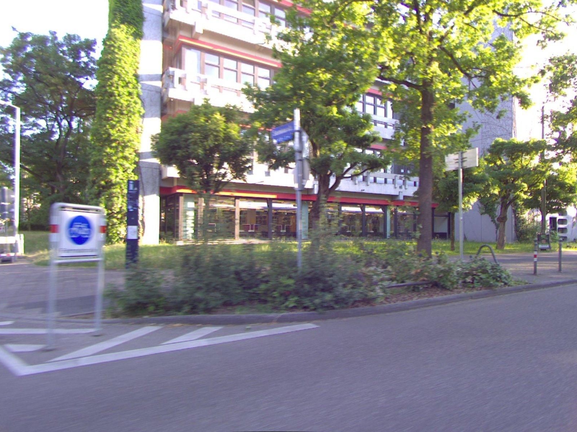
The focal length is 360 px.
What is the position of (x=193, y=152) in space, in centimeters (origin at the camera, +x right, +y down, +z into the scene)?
(-296, -192, 1098)

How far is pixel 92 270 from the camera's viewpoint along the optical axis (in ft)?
34.8

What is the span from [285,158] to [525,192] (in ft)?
71.1

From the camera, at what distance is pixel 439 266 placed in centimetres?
772

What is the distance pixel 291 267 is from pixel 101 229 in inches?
129

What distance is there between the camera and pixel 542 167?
2046cm

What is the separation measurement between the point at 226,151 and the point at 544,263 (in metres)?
12.3

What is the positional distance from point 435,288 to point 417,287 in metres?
0.42

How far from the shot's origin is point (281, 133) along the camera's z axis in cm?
676

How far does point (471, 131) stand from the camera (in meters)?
8.74

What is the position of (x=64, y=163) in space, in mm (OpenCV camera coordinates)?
(-21681, -4839, 33557)

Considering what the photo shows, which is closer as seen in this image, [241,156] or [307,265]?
[307,265]

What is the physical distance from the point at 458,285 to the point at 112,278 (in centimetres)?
846

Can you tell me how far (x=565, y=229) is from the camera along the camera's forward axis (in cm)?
3343

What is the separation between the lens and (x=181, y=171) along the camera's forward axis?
12.2 meters

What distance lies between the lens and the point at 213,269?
630 centimetres

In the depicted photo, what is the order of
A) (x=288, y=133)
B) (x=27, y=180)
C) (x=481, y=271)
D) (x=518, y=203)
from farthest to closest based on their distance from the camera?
(x=518, y=203) > (x=27, y=180) > (x=481, y=271) > (x=288, y=133)

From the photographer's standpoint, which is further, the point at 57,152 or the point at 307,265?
the point at 57,152

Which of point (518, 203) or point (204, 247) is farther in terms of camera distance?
point (518, 203)

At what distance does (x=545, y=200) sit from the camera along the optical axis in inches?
973

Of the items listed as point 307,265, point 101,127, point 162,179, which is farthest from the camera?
point 162,179

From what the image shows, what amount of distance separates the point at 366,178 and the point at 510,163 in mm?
9059

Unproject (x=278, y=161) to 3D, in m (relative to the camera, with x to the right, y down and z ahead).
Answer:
(-0.37, -1.93, 13.06)
